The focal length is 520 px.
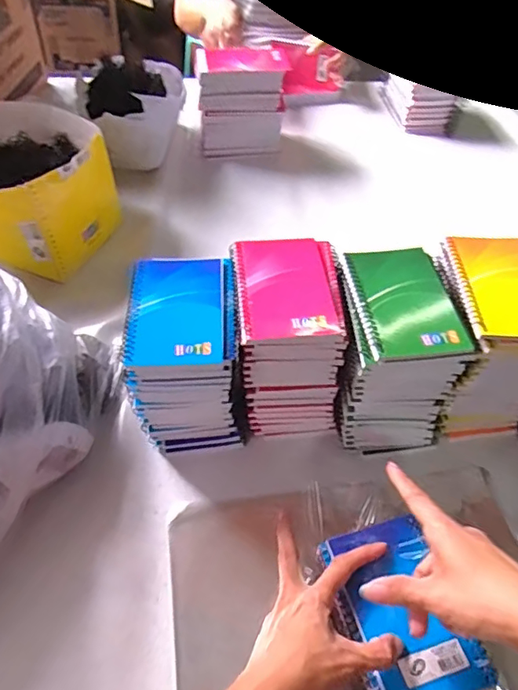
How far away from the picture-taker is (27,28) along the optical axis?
0.91 meters

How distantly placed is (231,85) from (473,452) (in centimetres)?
63.0

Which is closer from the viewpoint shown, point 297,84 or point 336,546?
point 336,546

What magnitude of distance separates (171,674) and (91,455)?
0.691ft

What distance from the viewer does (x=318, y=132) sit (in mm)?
944

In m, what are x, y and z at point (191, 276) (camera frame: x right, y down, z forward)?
(-0.063, -0.064, 0.486)

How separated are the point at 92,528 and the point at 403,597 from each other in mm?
280

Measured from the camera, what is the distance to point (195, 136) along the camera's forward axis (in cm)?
94.2

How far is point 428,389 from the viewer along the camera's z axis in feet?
1.52

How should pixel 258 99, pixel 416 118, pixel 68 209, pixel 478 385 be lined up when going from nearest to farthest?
1. pixel 478 385
2. pixel 68 209
3. pixel 258 99
4. pixel 416 118

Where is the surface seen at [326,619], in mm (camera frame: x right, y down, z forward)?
(48, 194, 369)

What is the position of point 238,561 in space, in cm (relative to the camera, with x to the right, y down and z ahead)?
(-1.9, 19.6, 46.9)

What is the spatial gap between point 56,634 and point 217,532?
0.501 feet

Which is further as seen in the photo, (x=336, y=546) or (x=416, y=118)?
(x=416, y=118)

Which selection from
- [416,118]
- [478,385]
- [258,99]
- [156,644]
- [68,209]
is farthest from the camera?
[416,118]

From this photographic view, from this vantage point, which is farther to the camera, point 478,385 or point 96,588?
point 478,385

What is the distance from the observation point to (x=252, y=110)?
32.99 inches

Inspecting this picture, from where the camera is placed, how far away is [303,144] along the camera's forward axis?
35.62 inches

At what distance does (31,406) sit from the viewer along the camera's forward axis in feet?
1.48

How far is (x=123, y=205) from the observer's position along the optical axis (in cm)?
76.4

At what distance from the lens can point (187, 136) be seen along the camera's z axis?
92.9cm

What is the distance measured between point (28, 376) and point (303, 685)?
326 mm

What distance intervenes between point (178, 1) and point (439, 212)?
0.72 metres
